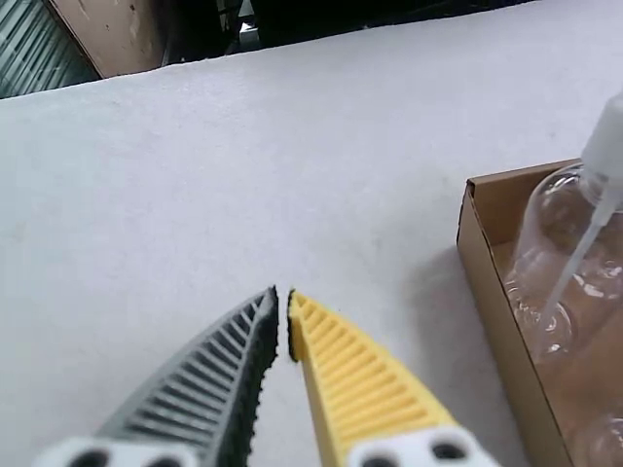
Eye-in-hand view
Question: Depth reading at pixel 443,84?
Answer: 33.8 centimetres.

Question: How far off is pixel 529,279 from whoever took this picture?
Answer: 15.8 centimetres.

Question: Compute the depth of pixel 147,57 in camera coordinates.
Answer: 126.1 centimetres.

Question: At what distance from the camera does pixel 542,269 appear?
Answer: 14.9 centimetres.

